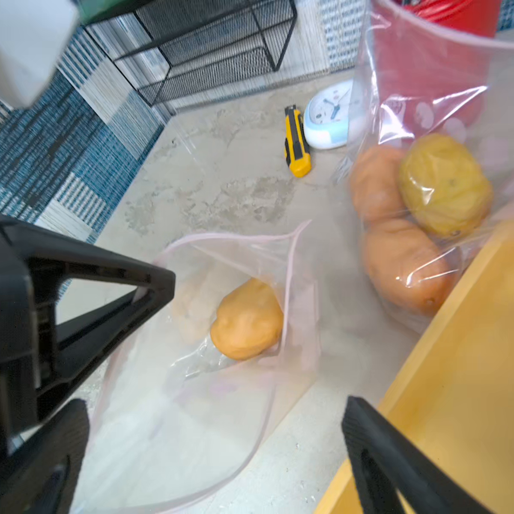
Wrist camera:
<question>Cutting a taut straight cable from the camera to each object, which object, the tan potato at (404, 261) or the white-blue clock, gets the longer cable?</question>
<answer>The white-blue clock.</answer>
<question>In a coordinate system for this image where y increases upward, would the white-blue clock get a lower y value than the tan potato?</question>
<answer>No.</answer>
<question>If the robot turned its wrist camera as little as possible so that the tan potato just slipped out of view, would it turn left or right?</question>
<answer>Left.</answer>
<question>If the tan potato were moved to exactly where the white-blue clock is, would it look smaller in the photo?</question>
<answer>Yes.</answer>
